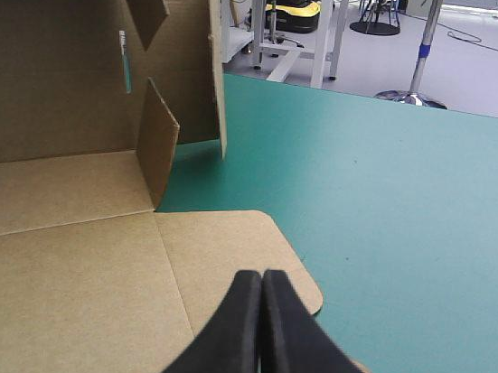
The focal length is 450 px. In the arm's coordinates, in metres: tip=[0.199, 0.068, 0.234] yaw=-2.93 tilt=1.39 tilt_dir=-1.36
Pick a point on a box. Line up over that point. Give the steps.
Box: pixel (92, 286)
Where the gripper would land: below the picture
Gap right in the picture ≈ -0.109 m
Gap up in the picture ≈ 0.140 m
Picture right, in the arm's axes = (cos(yaw), sin(yaw)) = (cos(-2.93), sin(-2.93)) = (-0.978, -0.210)
Picture up, in the arm's axes = (-sin(yaw), cos(yaw)) = (0.210, -0.978)
Move = gap right × picture right + gap up × picture up = -0.109 × (-0.978, -0.210) + 0.140 × (0.210, -0.978) = (0.136, -0.114) m
Target = tip + move = (0.199, 0.068) + (0.136, -0.114) = (0.335, -0.046) m
Distance to move = √(0.136² + (-0.114)²) = 0.177 m
Lined up already (within 0.02 m)? 0.177 ≥ 0.02, so no
